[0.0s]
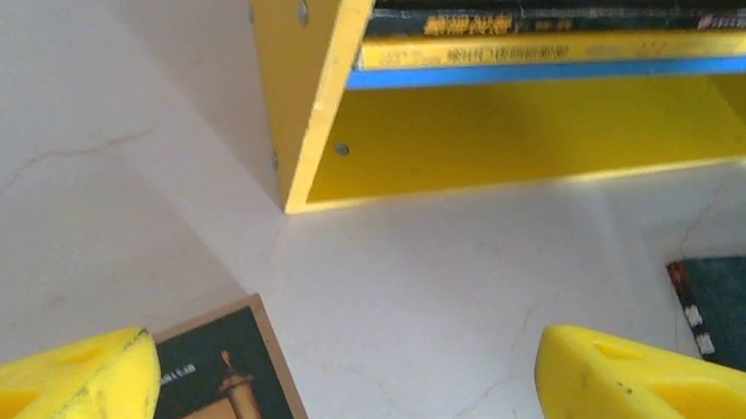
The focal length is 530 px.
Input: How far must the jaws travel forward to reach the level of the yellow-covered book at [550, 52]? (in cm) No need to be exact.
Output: 16
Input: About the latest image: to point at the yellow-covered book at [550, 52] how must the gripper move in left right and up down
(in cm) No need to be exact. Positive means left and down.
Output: (-9, -2)
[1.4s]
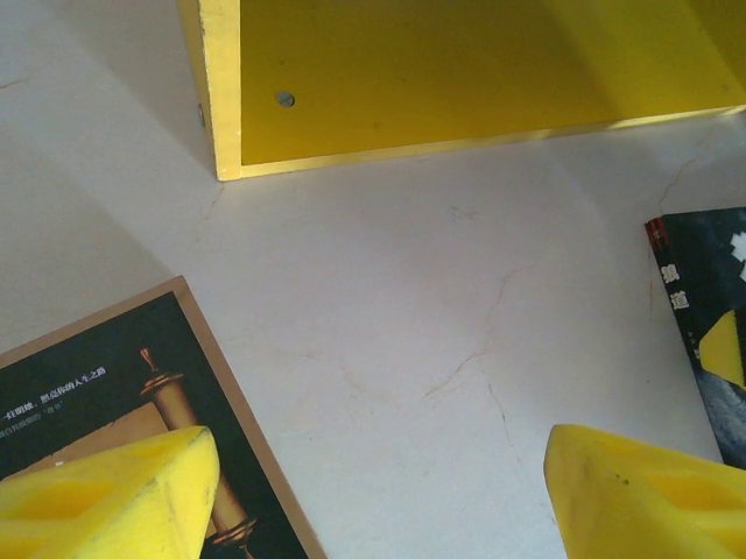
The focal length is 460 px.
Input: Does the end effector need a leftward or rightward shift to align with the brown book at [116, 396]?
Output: left
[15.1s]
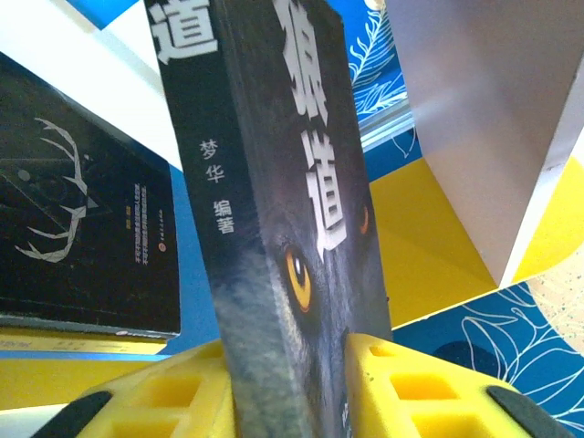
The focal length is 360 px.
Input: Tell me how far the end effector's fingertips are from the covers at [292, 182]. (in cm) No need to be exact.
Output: 4
